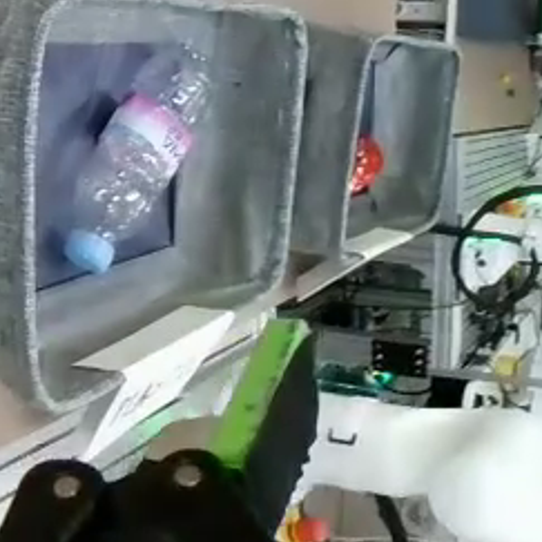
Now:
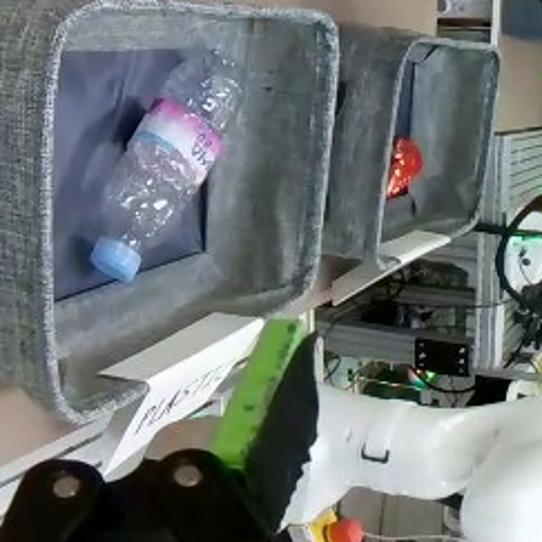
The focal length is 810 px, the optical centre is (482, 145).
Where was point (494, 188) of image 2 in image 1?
[450, 189]
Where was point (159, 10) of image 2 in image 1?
[137, 1]
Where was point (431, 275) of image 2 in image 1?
[387, 277]
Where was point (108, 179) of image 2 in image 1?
[81, 171]
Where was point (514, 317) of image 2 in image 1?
[470, 318]
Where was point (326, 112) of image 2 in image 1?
[295, 107]
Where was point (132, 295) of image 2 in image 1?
[105, 287]
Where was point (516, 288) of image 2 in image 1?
[472, 289]
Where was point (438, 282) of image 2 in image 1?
[393, 284]
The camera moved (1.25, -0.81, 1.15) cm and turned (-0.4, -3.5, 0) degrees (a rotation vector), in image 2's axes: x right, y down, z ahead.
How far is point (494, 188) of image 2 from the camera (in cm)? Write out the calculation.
Same point in image 1: (450, 189)
Lens distortion: small
Corrected for the turn = (450, 189) rotated by (0.4, 3.5, 0) degrees = (500, 183)
Disparity in x = 500 - 494 = 6 px, too small to triangulate
Depth: about 207.8 cm
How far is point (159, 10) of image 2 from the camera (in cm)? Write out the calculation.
Same point in image 1: (137, 1)
Lens distortion: too large to triangulate
Depth: about 40.5 cm
